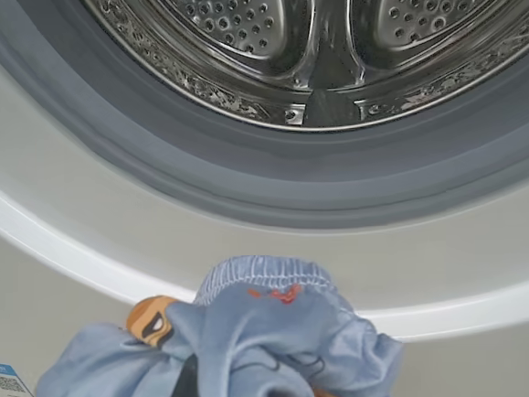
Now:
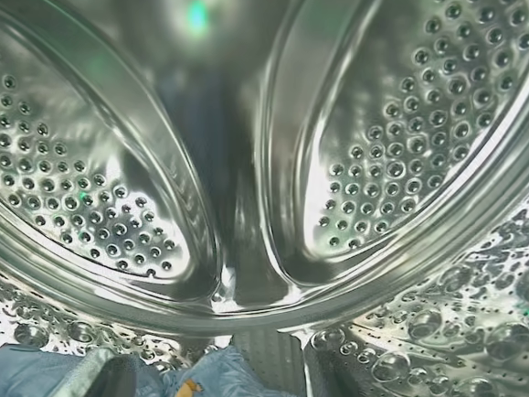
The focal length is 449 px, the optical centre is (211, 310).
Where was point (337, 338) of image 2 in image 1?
[388, 109]
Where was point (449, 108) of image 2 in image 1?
out of view
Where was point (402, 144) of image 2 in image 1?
out of view
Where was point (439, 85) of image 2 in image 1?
out of view
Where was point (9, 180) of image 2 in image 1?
out of view
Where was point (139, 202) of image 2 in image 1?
out of view
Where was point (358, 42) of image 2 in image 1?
out of view
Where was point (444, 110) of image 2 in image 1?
out of view
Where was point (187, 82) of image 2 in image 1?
out of view
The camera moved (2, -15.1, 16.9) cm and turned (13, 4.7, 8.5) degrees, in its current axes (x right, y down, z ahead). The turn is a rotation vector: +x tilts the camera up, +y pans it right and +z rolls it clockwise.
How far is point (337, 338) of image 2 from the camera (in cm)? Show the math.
Match in image 1: (388, 109)
Lens distortion: small
Corrected for the turn = (388, 109) rotated by (-13, -4.7, -8.5) degrees = (314, 206)
Disparity in y = 206 - 338 = -132 px
Pixels from centre = 206 - 310 = -104 px
Depth = (focal length * move down - pixels from centre * move ahead) / disparity = (449 * (-15.1) - (-104) * 16.9) / (-132) = (-6779.9 - (-1757.6)) / (-132) = -5022.3 / (-132) = 38.0 cm
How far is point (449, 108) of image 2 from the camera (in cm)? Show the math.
Match in image 1: out of view, so can't triangulate
Estimated depth ≈ 31.6 cm
